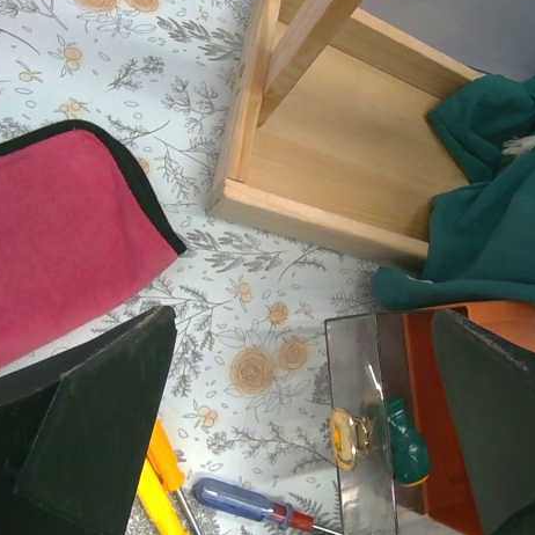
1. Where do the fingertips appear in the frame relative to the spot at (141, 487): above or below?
above
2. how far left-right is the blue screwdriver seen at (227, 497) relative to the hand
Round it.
left: 0.06 metres
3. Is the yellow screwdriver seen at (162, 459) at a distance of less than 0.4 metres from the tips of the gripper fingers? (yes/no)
yes
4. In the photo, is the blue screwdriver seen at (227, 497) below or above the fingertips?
below
